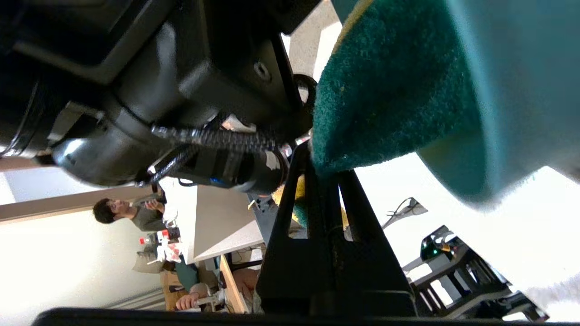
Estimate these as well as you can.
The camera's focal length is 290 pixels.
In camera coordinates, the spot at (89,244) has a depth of 3120 millimetres.
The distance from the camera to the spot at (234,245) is 1729 millimetres.
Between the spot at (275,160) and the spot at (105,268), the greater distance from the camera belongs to the spot at (105,268).
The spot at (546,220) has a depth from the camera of 213 millimetres.
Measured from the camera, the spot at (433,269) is 940 millimetres away.
